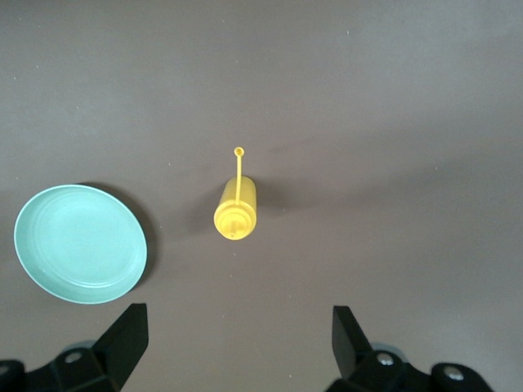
(1) Determine if the end effector, advanced 160 mm along its pointing direction, would still be short of the mint-green plate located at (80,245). Reply YES or NO.
Solution: YES
(2) Relative to my fingertips, how far to the side is the mint-green plate? (in millimeters)
Solution: left 279
